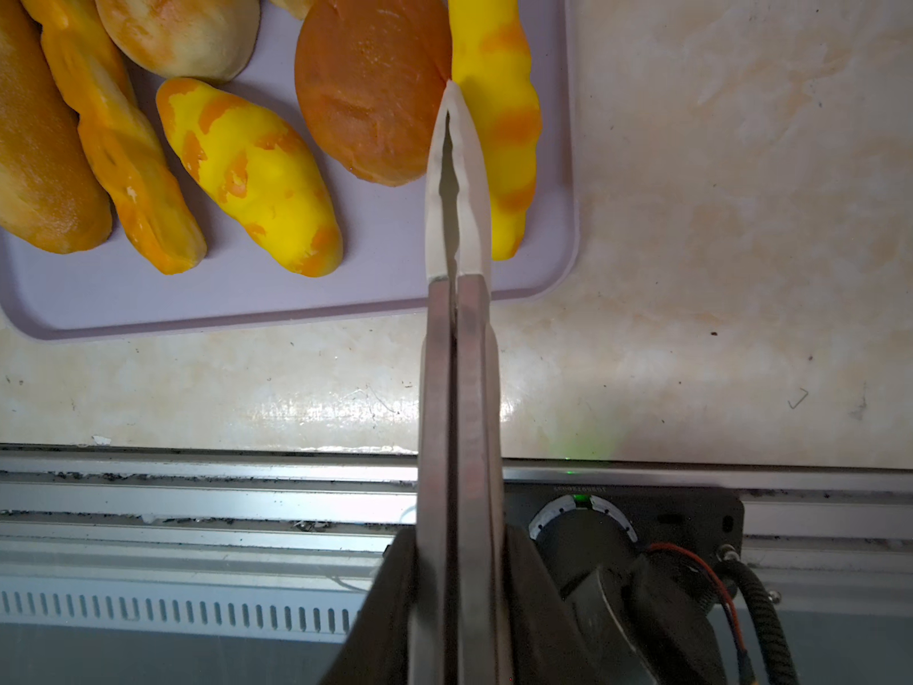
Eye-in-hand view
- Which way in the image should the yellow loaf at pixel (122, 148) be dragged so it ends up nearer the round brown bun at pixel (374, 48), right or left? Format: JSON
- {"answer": "right"}
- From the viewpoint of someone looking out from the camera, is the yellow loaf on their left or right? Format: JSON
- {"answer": "left"}
